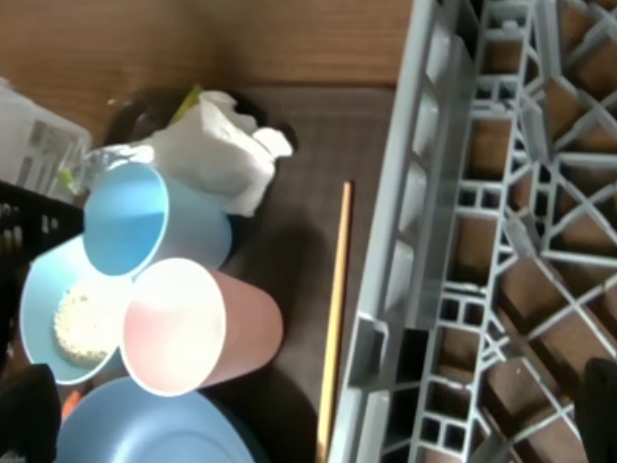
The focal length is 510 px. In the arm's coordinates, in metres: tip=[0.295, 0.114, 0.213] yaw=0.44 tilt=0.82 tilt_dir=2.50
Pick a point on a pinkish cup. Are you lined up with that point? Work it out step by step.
Pinkish cup: at (202, 323)
Going straight down, the gripper lands at: (494, 375)
Offset right in the picture: about -0.159 m
Offset up in the picture: about 0.029 m
Picture right, in the arm's axes = (cos(yaw), sin(yaw)) = (cos(0.44), sin(0.44)) = (0.905, 0.426)
Picture up, in the arm's axes = (-sin(yaw), cos(yaw)) = (-0.426, 0.905)
Move = offset right * picture right + offset up * picture up = -0.159 * (0.905, 0.426) + 0.029 * (-0.426, 0.905) = (-0.156, -0.041) m
Target = tip + move = (0.295, 0.114) + (-0.156, -0.041) = (0.139, 0.073) m
Length of the move = sqrt((-0.156)^2 + (-0.041)^2) = 0.161 m
Lined up (within 0.02 m)? 0.161 >= 0.02, so no
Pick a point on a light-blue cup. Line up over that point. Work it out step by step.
Light-blue cup: at (142, 205)
Going straight down, the gripper lands at: (494, 375)
Offset right in the picture: about -0.216 m
Offset up in the picture: about 0.111 m
Picture right, in the arm's axes = (cos(yaw), sin(yaw)) = (cos(0.44), sin(0.44)) = (0.905, 0.426)
Picture up, in the arm's axes = (-sin(yaw), cos(yaw)) = (-0.426, 0.905)
Move = offset right * picture right + offset up * picture up = -0.216 * (0.905, 0.426) + 0.111 * (-0.426, 0.905) = (-0.243, 0.008) m
Target = tip + move = (0.295, 0.114) + (-0.243, 0.008) = (0.052, 0.122) m
Length of the move = sqrt((-0.243)^2 + 0.008^2) = 0.243 m
Lined up before the move (within 0.02 m)? 0.243 >= 0.02, so no
